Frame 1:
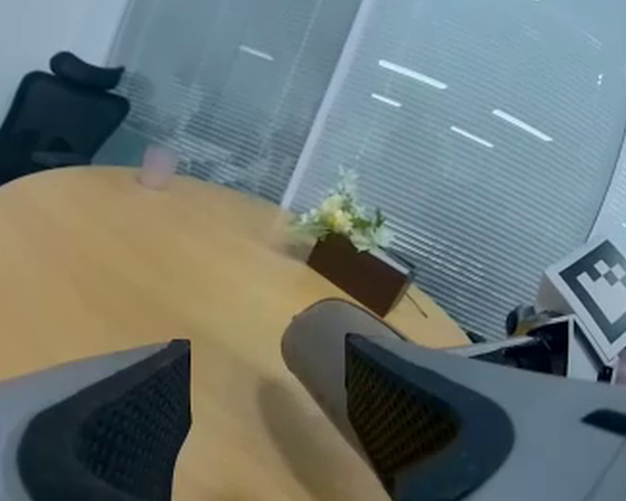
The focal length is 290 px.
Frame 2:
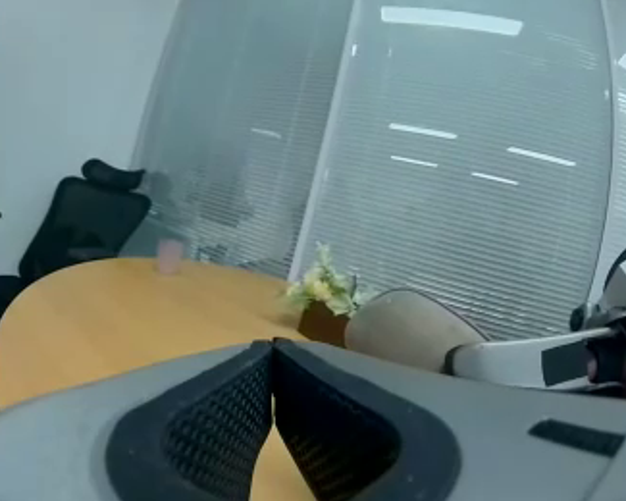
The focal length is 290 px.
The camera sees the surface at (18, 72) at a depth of 28.4in.
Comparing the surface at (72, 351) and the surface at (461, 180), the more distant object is the surface at (461, 180).
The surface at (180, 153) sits 50.4in from the camera.
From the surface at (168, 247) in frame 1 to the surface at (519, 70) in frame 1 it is 46.3in.
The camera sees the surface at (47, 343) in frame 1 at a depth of 7.5in.
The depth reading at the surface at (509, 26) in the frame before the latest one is 29.7in.
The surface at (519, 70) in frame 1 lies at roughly 31.4in from the camera.
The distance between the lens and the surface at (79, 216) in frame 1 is 14.5in.
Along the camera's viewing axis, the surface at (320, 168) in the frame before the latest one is 38.6in out.
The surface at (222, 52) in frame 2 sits 46.6in from the camera.
